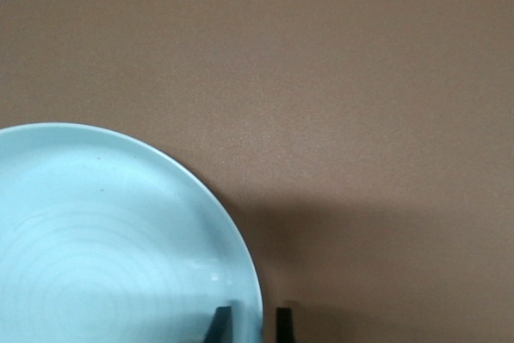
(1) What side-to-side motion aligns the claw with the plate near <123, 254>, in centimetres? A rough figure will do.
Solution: 7 left
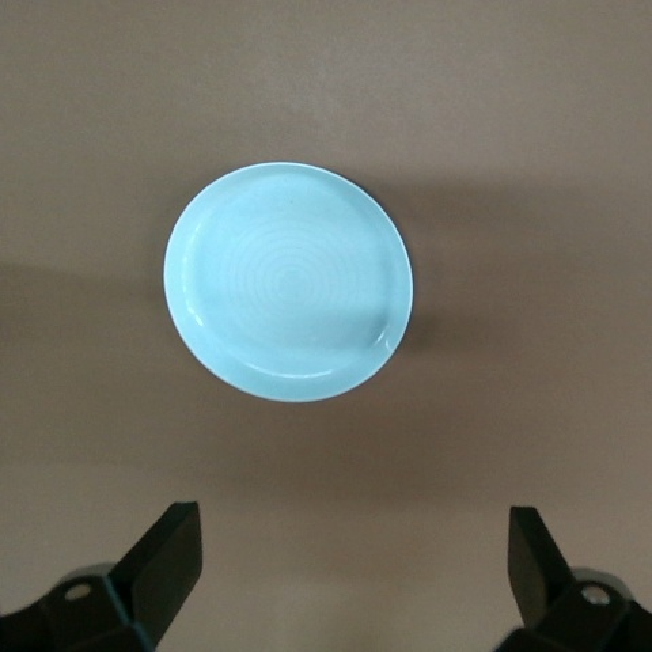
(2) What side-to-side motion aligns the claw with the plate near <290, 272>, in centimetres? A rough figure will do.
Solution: 7 left
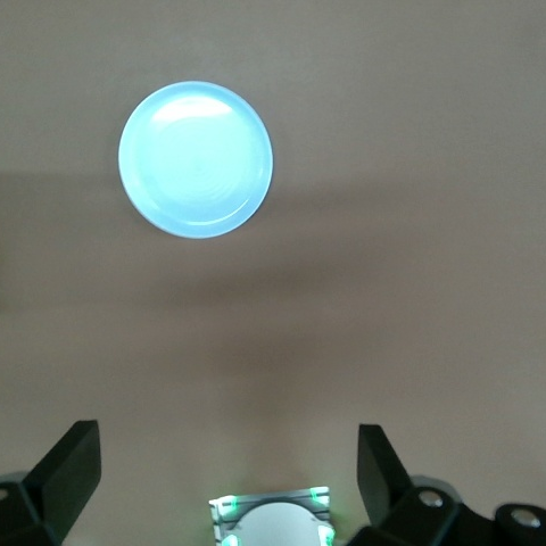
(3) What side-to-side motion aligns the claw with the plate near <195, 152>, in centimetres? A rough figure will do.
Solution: 7 left
